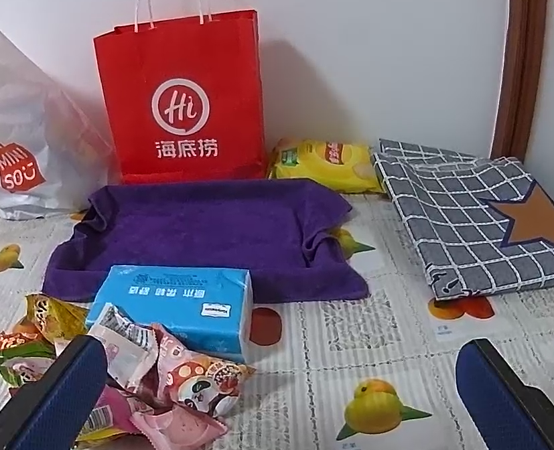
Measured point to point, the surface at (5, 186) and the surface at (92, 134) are 17.1 centimetres apart.
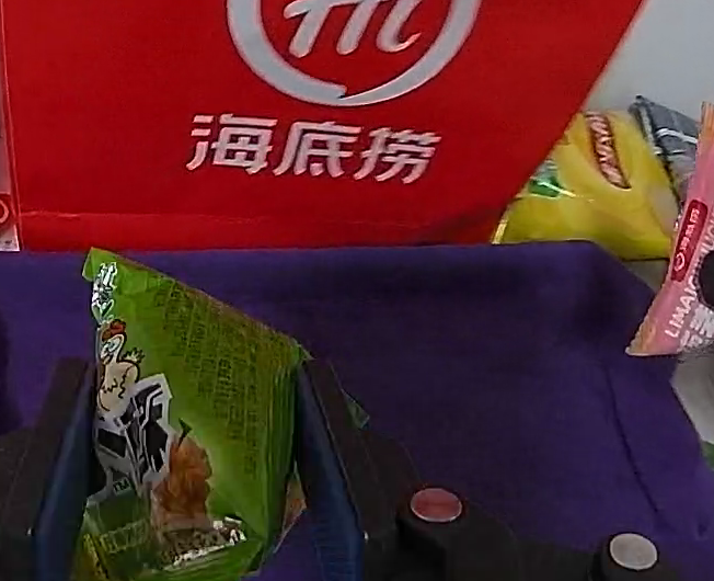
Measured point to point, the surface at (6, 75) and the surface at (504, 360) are 25.4 centimetres apart.
